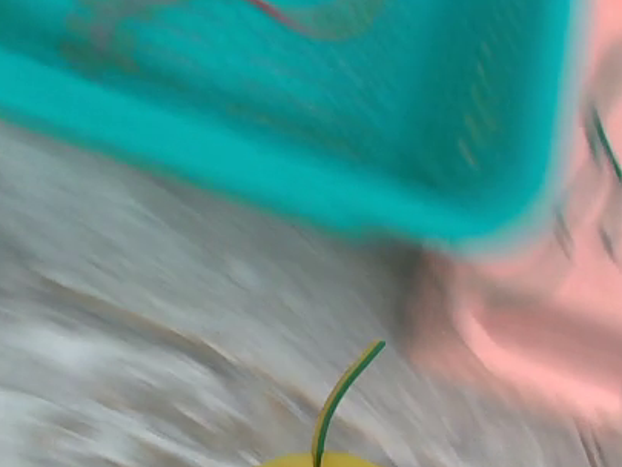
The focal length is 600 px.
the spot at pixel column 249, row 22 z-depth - 13 inches
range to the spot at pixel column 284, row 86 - 12 inches
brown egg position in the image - Not in the image
